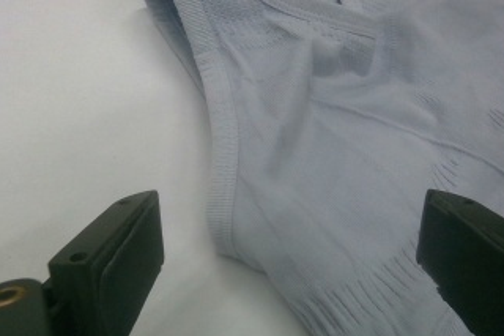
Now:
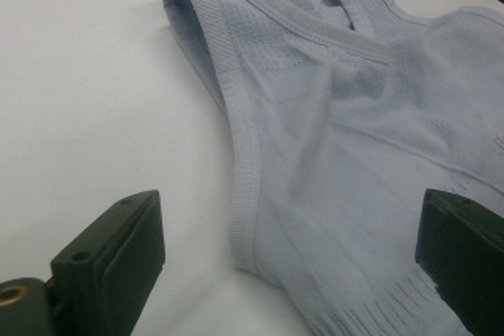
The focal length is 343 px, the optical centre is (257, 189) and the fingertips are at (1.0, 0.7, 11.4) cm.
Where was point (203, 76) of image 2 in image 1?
[183, 59]
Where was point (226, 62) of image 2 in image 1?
[203, 41]
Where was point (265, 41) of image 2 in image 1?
[243, 18]
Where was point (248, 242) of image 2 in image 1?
[226, 226]
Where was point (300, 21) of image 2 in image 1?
out of view
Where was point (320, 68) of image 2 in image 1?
[301, 44]
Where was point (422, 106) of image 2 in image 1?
[411, 81]
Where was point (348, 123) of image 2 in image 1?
[332, 101]
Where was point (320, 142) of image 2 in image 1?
[302, 121]
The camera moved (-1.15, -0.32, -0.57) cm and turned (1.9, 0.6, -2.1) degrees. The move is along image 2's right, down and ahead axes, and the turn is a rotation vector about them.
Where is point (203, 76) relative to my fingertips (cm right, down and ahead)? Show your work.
Match in image 1: (183, 59)
Lens distortion: small, but there's too little parallax to triangulate reliably
Depth ≈ 21.1 cm
Right of the camera = (x − centre x) × depth / focal length = (203 − 257) × 21.1 / 343 = -3.3 cm
Down from the camera = (y − centre y) × depth / focal length = (76 − 189) × 21.1 / 343 = -7.0 cm
Offset = (right, down, depth) − fingertips = (-3.3, -7.0, 21.1) − (1.0, 0.7, 11.4) = (-4.3, -7.7, 9.7) cm
Between the fingers? no
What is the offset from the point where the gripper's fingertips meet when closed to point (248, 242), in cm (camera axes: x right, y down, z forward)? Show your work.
Match in image 1: (226, 226)
Lens distortion: small
With the camera's turn undone = (226, 226) rotated by (-1.9, -0.6, 2.1) degrees = (221, 236)
Disparity in x = 221 − 248 = -27 px
Pixels from centre = 221 − 257 = -36 px
Depth = (focal length × move right − pixels from centre × move ahead) / disparity = (343 × (-1.15) − (-36) × (-0.57)) / (-27) = (-394.45 − 20.52) / (-27) = -414.97 / (-27) = 15.4 cm
Right of the camera = (x − centre x) × depth / focal length = (248 − 257) × 15.4 / 343 = -0.4 cm
Down from the camera = (y − centre y) × depth / focal length = (242 − 189) × 15.4 / 343 = 2.4 cm
Offset = (right, down, depth) − fingertips = (-0.4, 2.4, 15.4) − (1.0, 0.7, 11.4) = (-1.4, 1.7, 4.0) cm
Between the fingers? no
